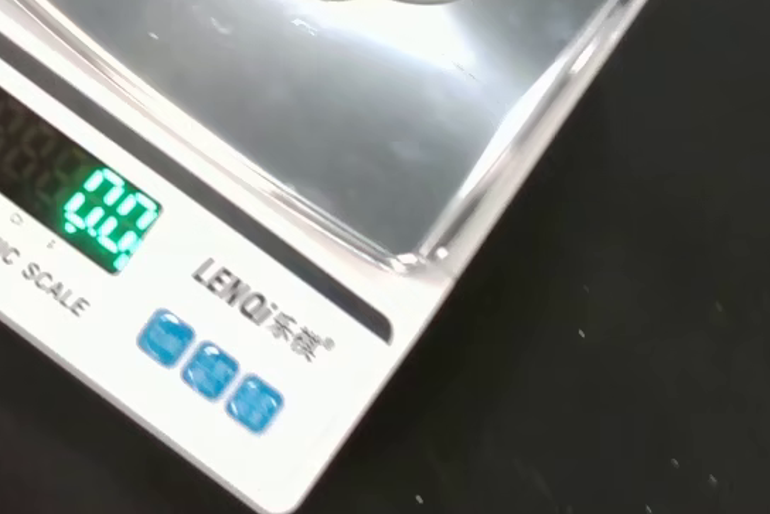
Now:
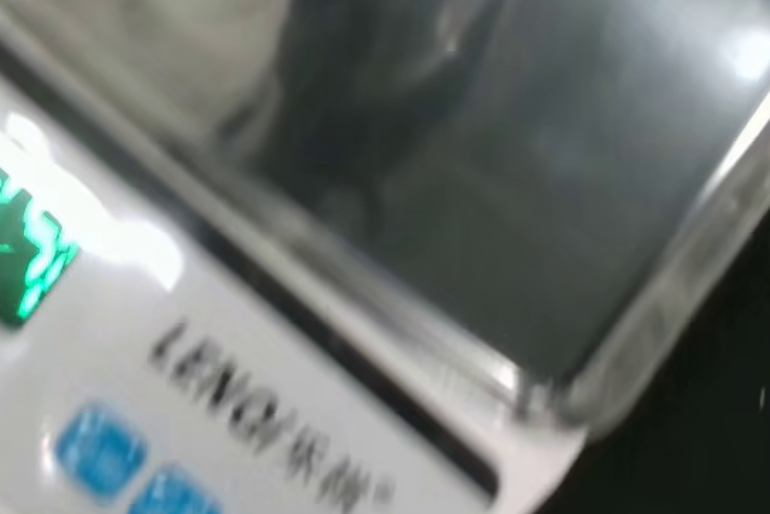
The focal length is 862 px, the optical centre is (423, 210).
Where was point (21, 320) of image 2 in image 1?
[118, 270]
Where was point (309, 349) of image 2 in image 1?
[280, 266]
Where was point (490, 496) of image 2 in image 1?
[386, 339]
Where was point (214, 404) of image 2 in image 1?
[230, 303]
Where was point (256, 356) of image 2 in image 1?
[251, 273]
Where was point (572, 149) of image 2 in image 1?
[410, 146]
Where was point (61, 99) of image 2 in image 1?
[140, 144]
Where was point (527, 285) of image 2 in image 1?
[390, 211]
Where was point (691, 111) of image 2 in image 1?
[472, 124]
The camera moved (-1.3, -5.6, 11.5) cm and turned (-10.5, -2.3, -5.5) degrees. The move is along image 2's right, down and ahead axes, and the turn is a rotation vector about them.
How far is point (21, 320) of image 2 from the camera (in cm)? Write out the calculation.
Match in image 1: (118, 270)
Lens distortion: small
Corrected for the turn = (118, 270) rotated by (10.5, 2.3, 5.5) degrees = (158, 84)
Disparity in y = 84 - 320 = -236 px
Pixels from centre = 84 - 210 = -126 px
Depth = (focal length * move down - pixels from centre * move ahead) / disparity = (862 * (-5.6) - (-126) * 11.5) / (-236) = (-4827.2 - (-1449)) / (-236) = -3378.2 / (-236) = 14.3 cm
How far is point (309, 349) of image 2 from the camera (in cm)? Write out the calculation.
Match in image 1: (280, 266)
Lens distortion: small
Corrected for the turn = (280, 266) rotated by (10.5, 2.3, 5.5) degrees = (317, 95)
Disparity in y = 95 - 349 = -254 px
Pixels from centre = 95 - 210 = -115 px
Depth = (focal length * move down - pixels from centre * move ahead) / disparity = (862 * (-5.6) - (-115) * 11.5) / (-254) = (-4827.2 - (-1322.5)) / (-254) = -3504.7 / (-254) = 13.8 cm
